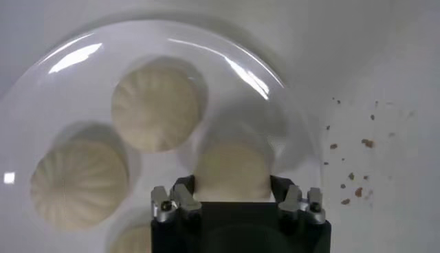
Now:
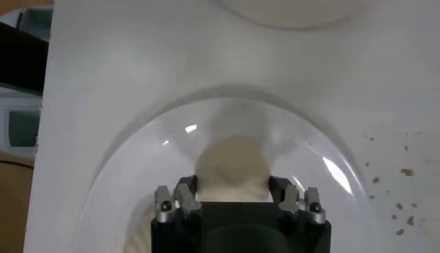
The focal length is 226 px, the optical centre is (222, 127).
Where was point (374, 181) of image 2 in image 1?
[331, 147]
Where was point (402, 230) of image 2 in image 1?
[348, 200]
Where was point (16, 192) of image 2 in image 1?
out of view
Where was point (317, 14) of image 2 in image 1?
out of view
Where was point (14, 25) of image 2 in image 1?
out of view
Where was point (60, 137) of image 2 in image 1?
out of view
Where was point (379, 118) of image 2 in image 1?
[352, 81]
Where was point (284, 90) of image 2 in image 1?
[254, 31]
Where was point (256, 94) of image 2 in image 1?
[220, 30]
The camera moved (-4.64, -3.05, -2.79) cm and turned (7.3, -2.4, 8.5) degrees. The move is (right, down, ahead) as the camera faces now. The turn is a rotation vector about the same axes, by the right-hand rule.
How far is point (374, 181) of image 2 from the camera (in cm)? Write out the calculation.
In image 1: (331, 147)
Lens distortion: small
Corrected for the turn = (331, 147) rotated by (-7.3, 2.4, -8.5) degrees = (349, 159)
Disparity in x = 349 - 374 = -25 px
Pixels from centre = 349 - 222 = 127 px
Depth = (focal length × move right - pixels from centre × move ahead) / disparity = (226 × (-4.64) - 127 × (-2.79)) / (-25) = (-1048.64 - (-354.33)) / (-25) = -694.31 / (-25) = 27.8 cm
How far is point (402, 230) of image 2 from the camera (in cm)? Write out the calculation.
In image 1: (348, 200)
Lens distortion: small
Corrected for the turn = (348, 200) rotated by (-7.3, 2.4, -8.5) degrees = (379, 214)
Disparity in x = 379 - 402 = -23 px
Pixels from centre = 379 - 222 = 157 px
Depth = (focal length × move right - pixels from centre × move ahead) / disparity = (226 × (-4.64) - 157 × (-2.79)) / (-23) = (-1048.64 - (-438.03)) / (-23) = -610.61 / (-23) = 26.5 cm
